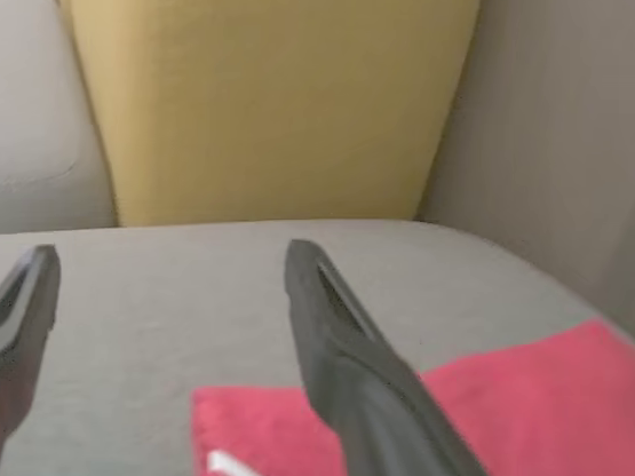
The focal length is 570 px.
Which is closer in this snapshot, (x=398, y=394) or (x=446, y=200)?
(x=398, y=394)

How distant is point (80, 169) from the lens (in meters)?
0.549

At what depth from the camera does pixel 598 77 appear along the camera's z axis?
0.460 meters

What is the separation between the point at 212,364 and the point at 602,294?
33.8 centimetres

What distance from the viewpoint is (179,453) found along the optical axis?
23.0 centimetres

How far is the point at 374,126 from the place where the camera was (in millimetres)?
531

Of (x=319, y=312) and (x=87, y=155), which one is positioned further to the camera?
(x=87, y=155)

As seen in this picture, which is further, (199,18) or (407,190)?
(407,190)

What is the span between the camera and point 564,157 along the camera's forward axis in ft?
1.618

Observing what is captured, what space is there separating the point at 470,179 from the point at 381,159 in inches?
3.33

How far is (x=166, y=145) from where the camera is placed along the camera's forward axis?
18.84 inches

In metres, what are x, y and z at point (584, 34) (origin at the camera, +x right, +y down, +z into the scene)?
(0.190, -0.149, 0.466)

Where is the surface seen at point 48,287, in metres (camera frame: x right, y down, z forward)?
(-0.046, 0.009, 0.091)

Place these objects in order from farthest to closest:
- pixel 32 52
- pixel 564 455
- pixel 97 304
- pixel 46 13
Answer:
pixel 46 13, pixel 32 52, pixel 97 304, pixel 564 455

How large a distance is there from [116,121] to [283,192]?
0.184 meters

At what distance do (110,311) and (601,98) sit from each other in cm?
37.8

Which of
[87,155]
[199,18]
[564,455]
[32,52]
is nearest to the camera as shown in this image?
[564,455]

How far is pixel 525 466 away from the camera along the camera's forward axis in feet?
0.674

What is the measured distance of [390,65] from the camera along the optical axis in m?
0.503

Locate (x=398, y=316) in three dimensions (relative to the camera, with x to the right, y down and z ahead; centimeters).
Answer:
(4.5, 4.6, 36.0)

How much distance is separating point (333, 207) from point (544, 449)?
1.216 feet

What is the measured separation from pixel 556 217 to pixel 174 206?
312 millimetres

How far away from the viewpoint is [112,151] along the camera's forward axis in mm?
562
